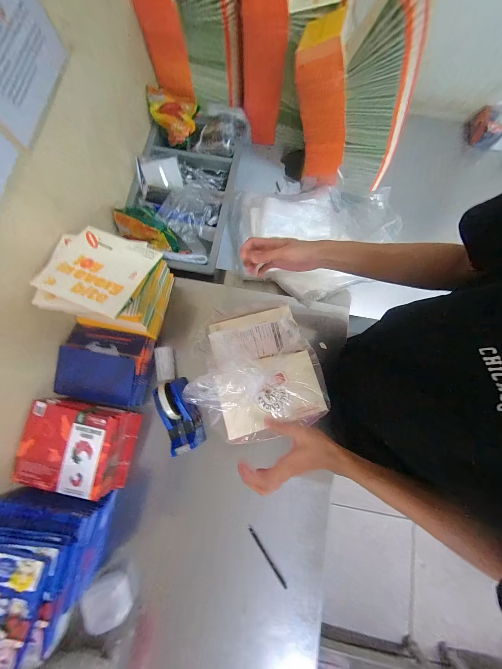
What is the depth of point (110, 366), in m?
0.510
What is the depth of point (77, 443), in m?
0.443
